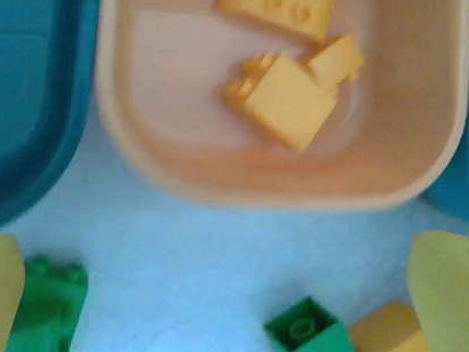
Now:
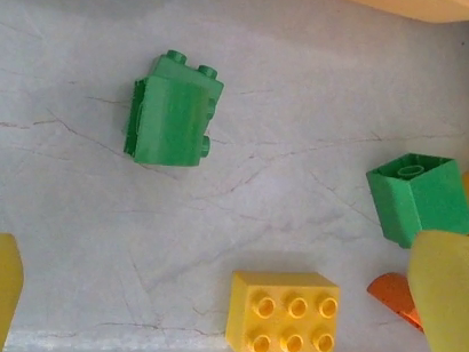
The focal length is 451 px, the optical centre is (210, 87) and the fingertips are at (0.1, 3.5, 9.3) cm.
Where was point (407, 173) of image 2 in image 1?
[297, 333]
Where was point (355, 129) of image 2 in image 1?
[246, 286]
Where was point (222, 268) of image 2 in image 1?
out of view
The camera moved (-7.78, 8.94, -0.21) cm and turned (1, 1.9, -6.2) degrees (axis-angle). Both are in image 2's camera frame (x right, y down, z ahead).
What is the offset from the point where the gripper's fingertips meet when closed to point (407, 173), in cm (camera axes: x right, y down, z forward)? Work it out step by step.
Match in image 1: (297, 333)
Lens distortion: small
Corrected for the turn = (297, 333) rotated by (-1, -1.9, 6.2) degrees = (255, 349)
Shift in y = 349 − 173 = 176 px
Pixels from centre = 349 − 87 = 262 px
Depth = (focal length × move down − pixels from centre × move ahead) / shift = (451 × 8.94 − 262 × (-0.21)) / 176 = (4031.94 − (-55.02)) / 176 = 4086.96 / 176 = 23.2 cm
Right of the camera = (x − centre x) × depth / focal length = (407 − 210) × 23.2 / 451 = 10.1 cm
Down from the camera = (y − centre y) × depth / focal length = (173 − 87) × 23.2 / 451 = 4.4 cm
Offset = (right, down, depth) − fingertips = (10.1, 4.4, 23.2) − (0.1, 3.5, 9.3) = (10.0, 0.9, 13.9) cm
Would closing now pinch that exact spot? no
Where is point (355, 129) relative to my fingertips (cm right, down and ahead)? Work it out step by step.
Match in image 1: (246, 286)
Lens distortion: small
Corrected for the turn = (246, 286) rotated by (-1, -1.9, 6.2) degrees = (209, 297)
Shift in y = 297 − 129 = 168 px
Pixels from centre = 297 − 87 = 210 px
Depth = (focal length × move down − pixels from centre × move ahead) / shift = (451 × 8.94 − 210 × (-0.21)) / 168 = (4031.94 − (-44.1)) / 168 = 4076.04 / 168 = 24.3 cm
Right of the camera = (x − centre x) × depth / focal length = (355 − 210) × 24.3 / 451 = 7.8 cm
Down from the camera = (y − centre y) × depth / focal length = (129 − 87) × 24.3 / 451 = 2.3 cm
Offset = (right, down, depth) − fingertips = (7.8, 2.3, 24.3) − (0.1, 3.5, 9.3) = (7.7, -1.2, 15.0) cm
Would closing now pinch that exact spot? no
